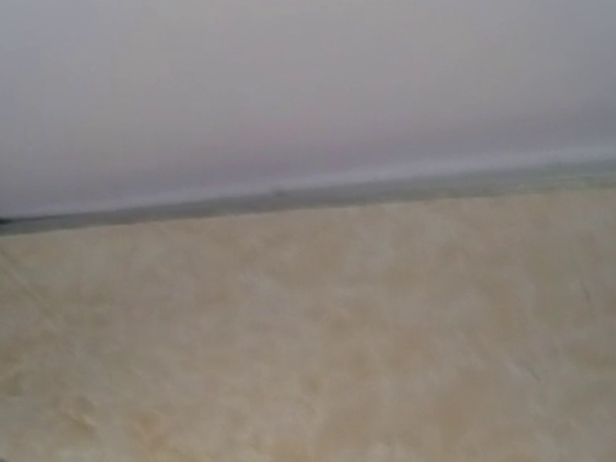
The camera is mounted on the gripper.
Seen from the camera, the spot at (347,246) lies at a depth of 53.7 centimetres.
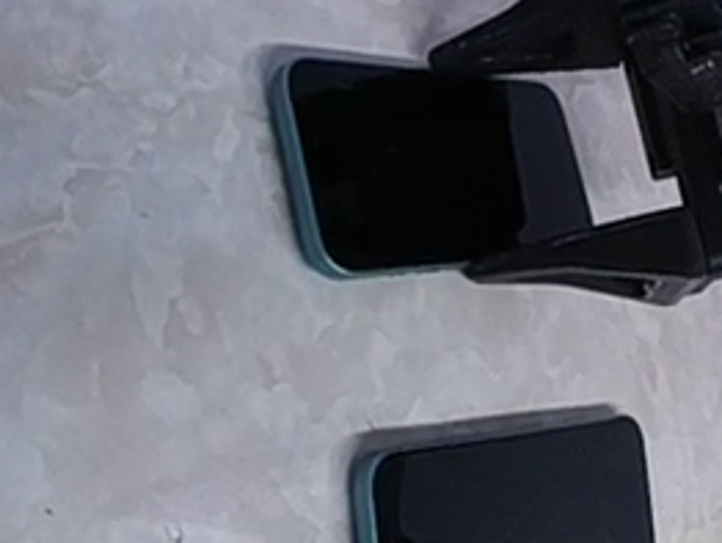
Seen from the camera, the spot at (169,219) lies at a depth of 26.8 centimetres.
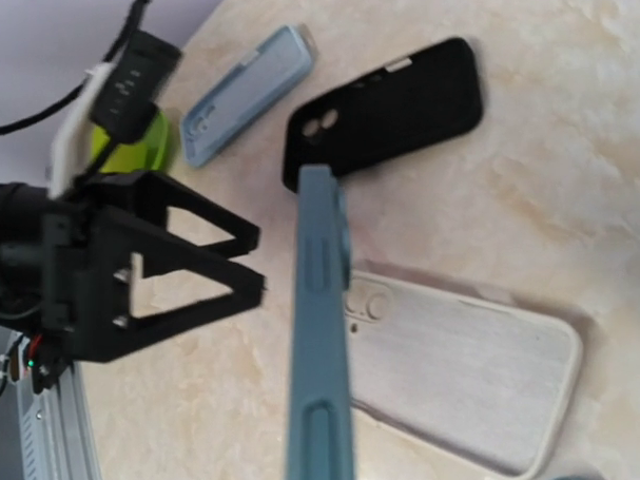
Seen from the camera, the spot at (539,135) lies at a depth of 28.4 centimetres.
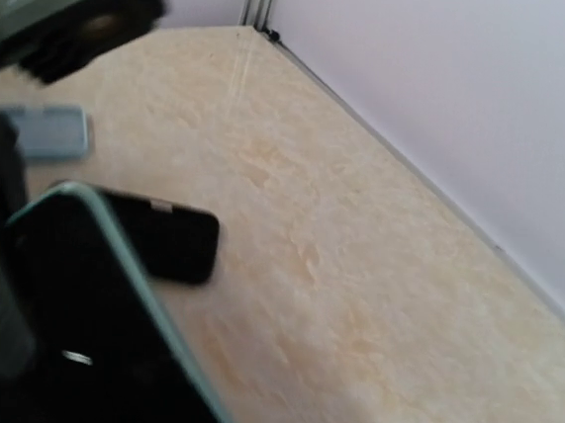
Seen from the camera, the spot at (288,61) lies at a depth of 72.8 centimetres.
